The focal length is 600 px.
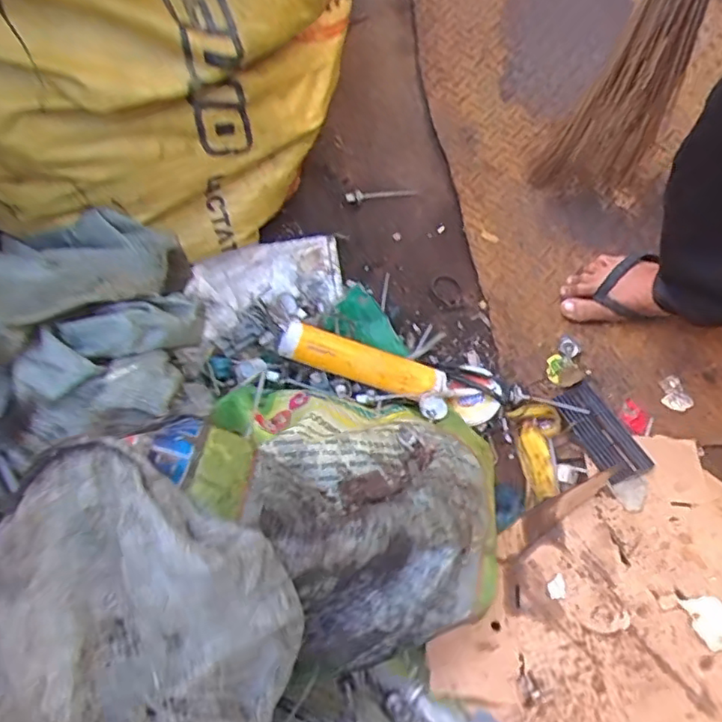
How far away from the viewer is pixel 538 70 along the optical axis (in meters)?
1.024

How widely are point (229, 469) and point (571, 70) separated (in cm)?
89.6

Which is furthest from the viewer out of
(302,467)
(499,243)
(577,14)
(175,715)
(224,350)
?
(577,14)

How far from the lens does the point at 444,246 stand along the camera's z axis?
955mm

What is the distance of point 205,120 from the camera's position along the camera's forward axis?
71.5cm

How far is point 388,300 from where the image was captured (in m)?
0.905

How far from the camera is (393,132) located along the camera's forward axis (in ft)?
3.333

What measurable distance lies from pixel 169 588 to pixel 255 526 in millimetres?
81

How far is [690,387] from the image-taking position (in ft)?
2.744

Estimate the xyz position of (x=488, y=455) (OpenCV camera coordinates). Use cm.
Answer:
(14.7, 10.9, 69.4)

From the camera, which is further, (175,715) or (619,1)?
(619,1)

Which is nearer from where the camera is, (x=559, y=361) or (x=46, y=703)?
(x=46, y=703)

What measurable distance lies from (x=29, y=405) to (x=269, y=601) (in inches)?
12.37

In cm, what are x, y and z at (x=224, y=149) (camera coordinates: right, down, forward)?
(-17.3, -26.8, 76.0)

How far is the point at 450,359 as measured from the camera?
87.4 centimetres

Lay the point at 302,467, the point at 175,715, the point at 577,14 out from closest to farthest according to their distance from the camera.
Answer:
the point at 175,715, the point at 302,467, the point at 577,14

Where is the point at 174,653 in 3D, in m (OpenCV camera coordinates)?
(-0.121, 0.191, 0.392)

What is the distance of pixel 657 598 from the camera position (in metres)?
0.658

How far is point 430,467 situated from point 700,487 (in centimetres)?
39.9

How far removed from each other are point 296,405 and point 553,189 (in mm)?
565

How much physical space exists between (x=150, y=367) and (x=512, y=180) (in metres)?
0.658

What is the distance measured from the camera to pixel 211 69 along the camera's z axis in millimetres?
644

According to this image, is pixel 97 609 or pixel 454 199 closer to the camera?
pixel 97 609
